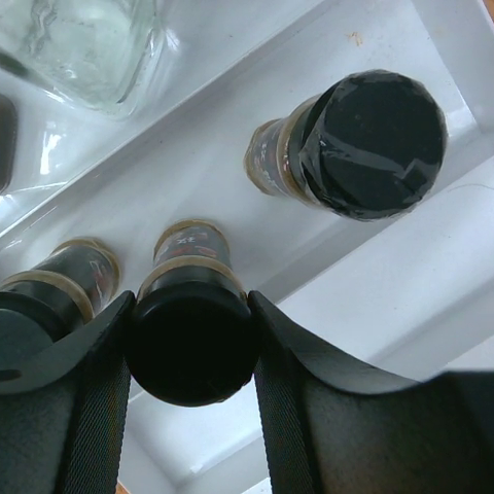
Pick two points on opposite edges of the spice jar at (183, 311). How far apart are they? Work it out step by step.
Actual size ≈ 3.4 cm
Edges: (137, 301), (257, 327)
Apparent size = √((257 − 137)² + (327 − 301)²) = 123 px
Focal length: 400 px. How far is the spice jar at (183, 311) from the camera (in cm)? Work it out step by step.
Distance = focal length × actual size ÷ apparent size = 400 × 3.4 ÷ 123 = 11.1 cm
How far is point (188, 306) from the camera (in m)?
0.106
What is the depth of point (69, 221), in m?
0.213
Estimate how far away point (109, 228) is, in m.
0.215
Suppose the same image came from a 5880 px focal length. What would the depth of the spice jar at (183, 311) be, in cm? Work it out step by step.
Distance = focal length × actual size ÷ apparent size = 5880 × 3.4 ÷ 123 = 162.5 cm
